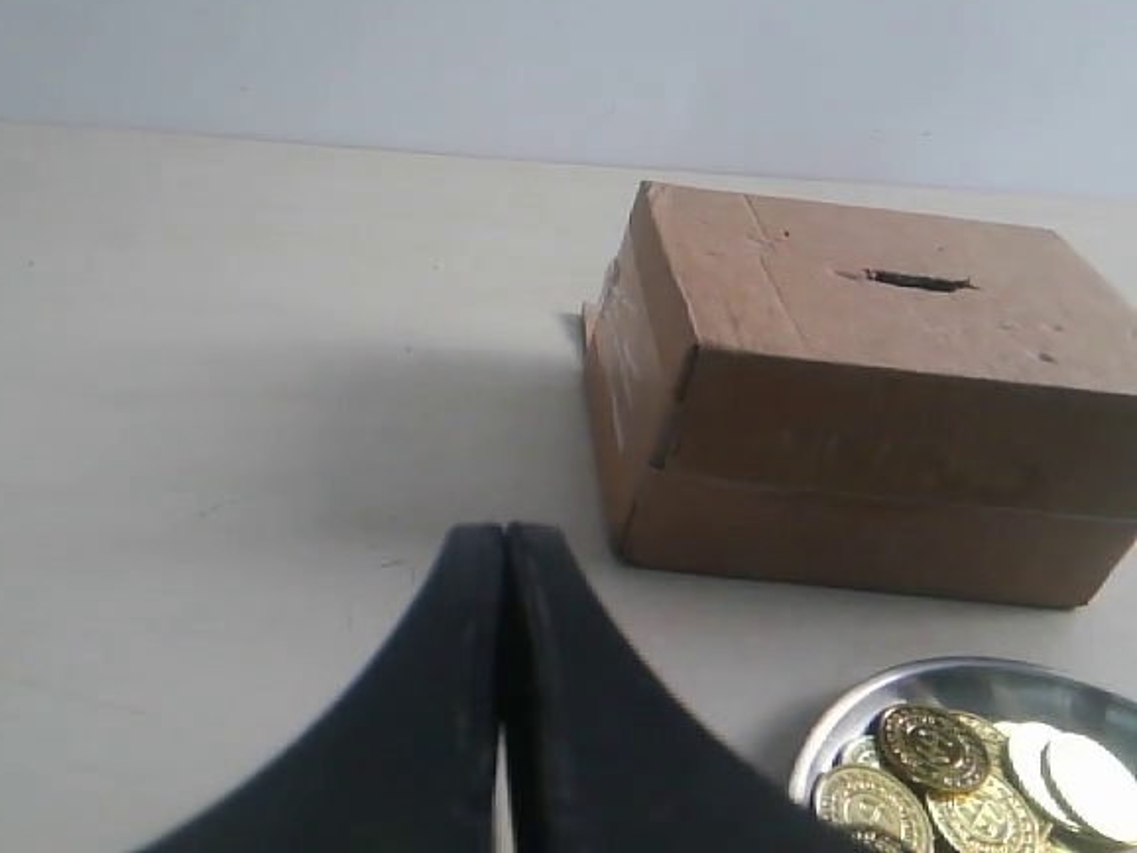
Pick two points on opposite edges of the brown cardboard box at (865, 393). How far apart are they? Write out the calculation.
Actual size ≈ 16.3 cm
Endpoints: (843, 584), (887, 211)
Size in the image = √((887 - 843)² + (584 - 211)²) = 376 px
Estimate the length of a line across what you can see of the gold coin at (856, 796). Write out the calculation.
Actual size ≈ 3.5 cm
Endpoints: (817, 783), (928, 822)
Size in the image = √((928 - 817)² + (822 - 783)²) = 118 px
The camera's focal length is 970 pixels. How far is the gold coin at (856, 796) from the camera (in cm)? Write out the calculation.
Distance from the camera = focal length × actual size / size in the image = 970 × 3.5 / 118 = 28.8 cm
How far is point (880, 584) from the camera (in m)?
0.379
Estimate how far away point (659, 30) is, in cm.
65.9
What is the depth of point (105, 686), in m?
0.306
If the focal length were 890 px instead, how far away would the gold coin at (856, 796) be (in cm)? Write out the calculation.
Distance from the camera = focal length × actual size / size in the image = 890 × 3.5 / 118 = 26.4 cm
